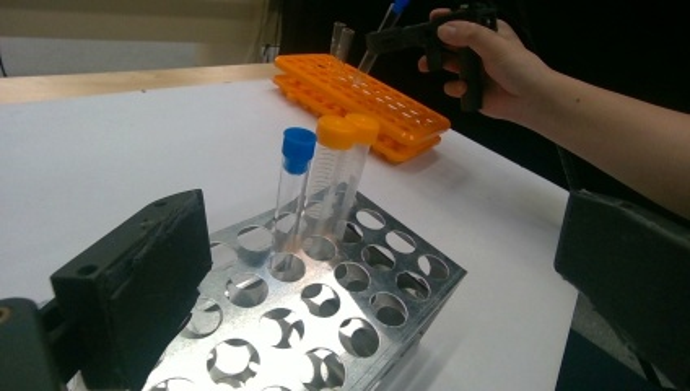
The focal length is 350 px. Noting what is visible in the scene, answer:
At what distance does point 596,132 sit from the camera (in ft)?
1.151

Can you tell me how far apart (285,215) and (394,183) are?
0.771 ft

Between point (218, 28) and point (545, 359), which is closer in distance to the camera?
point (545, 359)

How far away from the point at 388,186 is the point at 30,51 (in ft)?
5.049

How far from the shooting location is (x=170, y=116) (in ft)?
1.283

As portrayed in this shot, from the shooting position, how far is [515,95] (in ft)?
1.238

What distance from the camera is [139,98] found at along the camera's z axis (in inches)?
15.78

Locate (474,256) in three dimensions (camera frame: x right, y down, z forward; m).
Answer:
(0.127, 0.060, 0.345)

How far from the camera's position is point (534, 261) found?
1.194 ft

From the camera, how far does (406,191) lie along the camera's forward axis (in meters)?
0.407

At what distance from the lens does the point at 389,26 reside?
0.417 metres

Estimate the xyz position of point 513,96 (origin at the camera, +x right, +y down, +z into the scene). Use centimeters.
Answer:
(18.4, -10.7, 38.3)

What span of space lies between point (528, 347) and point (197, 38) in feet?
5.943

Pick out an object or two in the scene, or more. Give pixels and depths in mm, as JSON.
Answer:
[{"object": "metal rack", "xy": [407, 325], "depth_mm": 166}, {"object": "blue-capped tube", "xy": [293, 188], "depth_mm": 184}]

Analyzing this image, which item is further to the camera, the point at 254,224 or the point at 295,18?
the point at 295,18

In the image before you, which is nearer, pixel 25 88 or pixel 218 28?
pixel 25 88

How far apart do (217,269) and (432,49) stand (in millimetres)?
338

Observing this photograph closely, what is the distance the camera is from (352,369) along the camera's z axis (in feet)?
0.460
